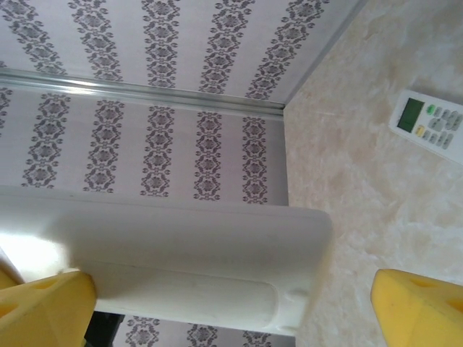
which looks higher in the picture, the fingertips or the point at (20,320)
the fingertips
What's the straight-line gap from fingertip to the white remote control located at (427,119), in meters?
0.335
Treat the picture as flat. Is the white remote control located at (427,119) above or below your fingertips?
above
